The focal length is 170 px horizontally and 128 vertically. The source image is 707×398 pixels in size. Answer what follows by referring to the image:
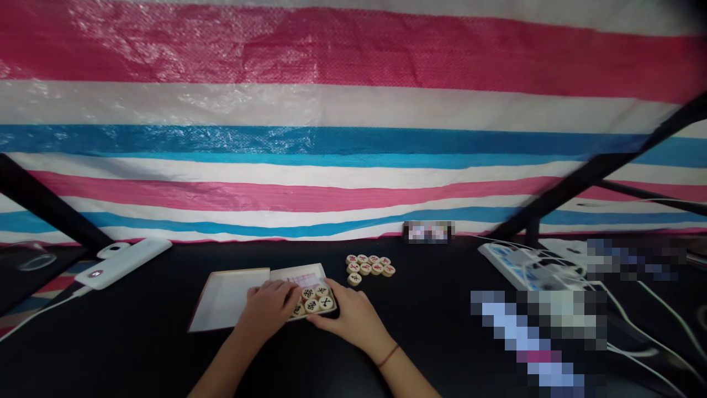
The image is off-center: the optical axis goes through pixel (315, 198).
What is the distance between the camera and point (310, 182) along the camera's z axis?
0.320 meters

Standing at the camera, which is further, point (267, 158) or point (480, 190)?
point (480, 190)

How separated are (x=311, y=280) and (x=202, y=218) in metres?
0.296

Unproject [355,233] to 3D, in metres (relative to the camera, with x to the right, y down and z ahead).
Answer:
(0.115, 0.136, 0.505)

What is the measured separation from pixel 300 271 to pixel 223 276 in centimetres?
16.8

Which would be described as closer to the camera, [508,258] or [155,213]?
[155,213]

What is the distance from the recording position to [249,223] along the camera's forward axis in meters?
0.366

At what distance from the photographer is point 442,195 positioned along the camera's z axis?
40.1 cm

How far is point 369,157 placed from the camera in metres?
0.274

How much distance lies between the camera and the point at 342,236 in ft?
1.630

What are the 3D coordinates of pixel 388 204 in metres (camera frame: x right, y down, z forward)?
(0.156, 0.017, 0.371)

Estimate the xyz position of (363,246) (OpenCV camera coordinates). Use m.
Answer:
(0.153, 0.204, 0.560)

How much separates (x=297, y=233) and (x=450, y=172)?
1.184 feet

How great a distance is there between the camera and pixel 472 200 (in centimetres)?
45.3

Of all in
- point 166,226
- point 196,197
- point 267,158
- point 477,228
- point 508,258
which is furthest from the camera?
point 477,228

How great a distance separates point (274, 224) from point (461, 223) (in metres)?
0.572

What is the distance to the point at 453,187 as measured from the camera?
0.378 m

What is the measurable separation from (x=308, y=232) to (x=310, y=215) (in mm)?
92

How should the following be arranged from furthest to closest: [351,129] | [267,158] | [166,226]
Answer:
[166,226], [267,158], [351,129]

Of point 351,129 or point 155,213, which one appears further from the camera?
point 155,213

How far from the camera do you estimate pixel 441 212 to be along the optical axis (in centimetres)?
49.0

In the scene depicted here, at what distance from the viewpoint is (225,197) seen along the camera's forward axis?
33.3 centimetres

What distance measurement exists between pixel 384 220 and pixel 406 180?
188 millimetres
